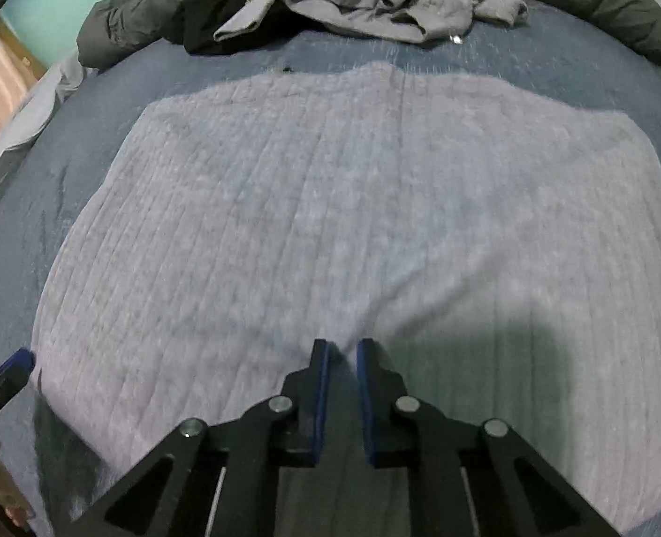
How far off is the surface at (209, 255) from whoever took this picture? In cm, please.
about 14.9 centimetres
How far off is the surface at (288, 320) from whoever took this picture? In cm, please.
about 12.7 centimetres
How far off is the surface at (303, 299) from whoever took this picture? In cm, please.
about 13.0 centimetres
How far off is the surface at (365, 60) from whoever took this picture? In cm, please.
about 21.4 centimetres
